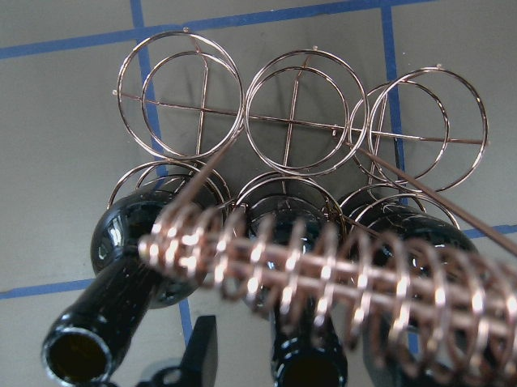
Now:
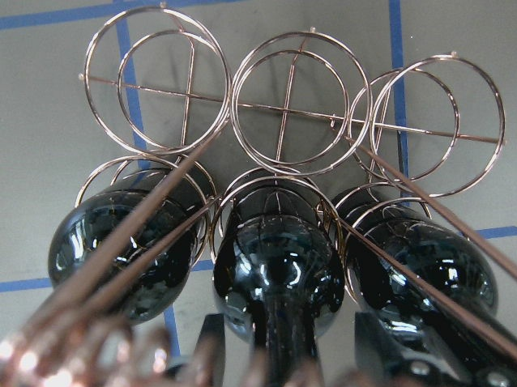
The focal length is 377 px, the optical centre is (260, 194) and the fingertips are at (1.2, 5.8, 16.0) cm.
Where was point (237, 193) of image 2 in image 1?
[251, 193]
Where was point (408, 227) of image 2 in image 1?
[404, 218]
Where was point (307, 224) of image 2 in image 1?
[315, 215]
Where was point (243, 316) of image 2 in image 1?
[261, 293]
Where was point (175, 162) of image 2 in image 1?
[195, 167]
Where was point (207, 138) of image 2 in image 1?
[224, 144]
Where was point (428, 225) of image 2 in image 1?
[422, 216]
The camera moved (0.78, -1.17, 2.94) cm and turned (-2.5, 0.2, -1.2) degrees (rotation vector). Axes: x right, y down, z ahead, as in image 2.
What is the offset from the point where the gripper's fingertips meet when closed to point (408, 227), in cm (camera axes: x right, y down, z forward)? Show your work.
Same point in image 1: (404, 218)
Lens distortion: small
Corrected for the turn = (404, 218) rotated by (2.5, -0.2, 1.2) degrees = (402, 204)
Shift in y = 204 - 227 = -23 px
Pixels from centre = 204 - 194 = 10 px
Depth = (focal length * move down - pixels from centre * move ahead) / shift = (377 * (-1.17) - 10 * 2.94) / (-23) = (-441.09 - 29.4) / (-23) = -470.49 / (-23) = 20.5 cm
Right of the camera = (x - centre x) * depth / focal length = (408 - 260) * 20.5 / 377 = 8.0 cm
Down from the camera = (y - centre y) * depth / focal length = (227 - 194) * 20.5 / 377 = 1.8 cm
Offset = (right, down, depth) - fingertips = (8.0, 1.8, 20.5) - (1.2, 5.8, 16.0) = (6.8, -4.0, 4.5) cm
Would the fingertips close on that exact spot? no
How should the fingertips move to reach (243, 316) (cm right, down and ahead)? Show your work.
Same point in image 1: (261, 293)
Lens distortion: small
Corrected for the turn = (261, 293) rotated by (2.5, -0.2, 1.2) degrees = (258, 276)
Shift in y = 276 - 316 = -40 px
Pixels from centre = 276 - 194 = 82 px
Depth = (focal length * move down - pixels from centre * move ahead) / shift = (377 * (-1.17) - 82 * 2.94) / (-40) = (-441.09 - 241.08) / (-40) = -682.17 / (-40) = 17.1 cm
Right of the camera = (x - centre x) * depth / focal length = (243 - 260) * 17.1 / 377 = -0.8 cm
Down from the camera = (y - centre y) * depth / focal length = (316 - 194) * 17.1 / 377 = 5.5 cm
Offset = (right, down, depth) - fingertips = (-0.8, 5.5, 17.1) - (1.2, 5.8, 16.0) = (-2.0, -0.3, 1.1) cm
Would the fingertips close on that exact spot? maybe
